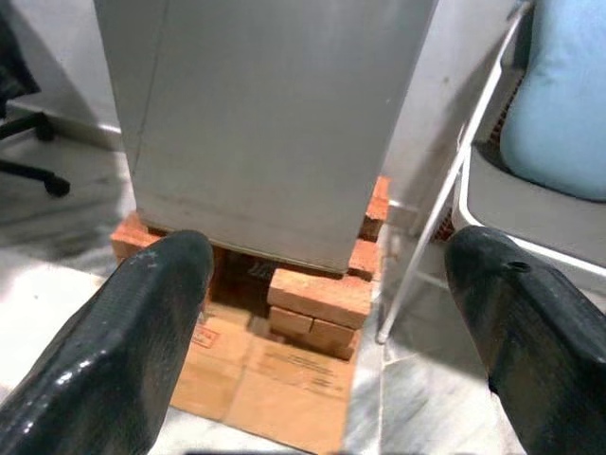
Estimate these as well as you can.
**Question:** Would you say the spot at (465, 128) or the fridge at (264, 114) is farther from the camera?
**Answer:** The spot at (465, 128).

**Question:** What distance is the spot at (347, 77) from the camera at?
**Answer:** Approximately 508mm.

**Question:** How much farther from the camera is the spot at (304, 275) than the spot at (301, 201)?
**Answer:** Approximately 112mm.

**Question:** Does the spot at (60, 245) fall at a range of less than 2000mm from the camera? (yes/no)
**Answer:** Yes.

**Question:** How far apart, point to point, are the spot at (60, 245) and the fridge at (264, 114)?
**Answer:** Approximately 712mm.

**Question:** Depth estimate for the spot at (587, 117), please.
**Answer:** Approximately 702mm.

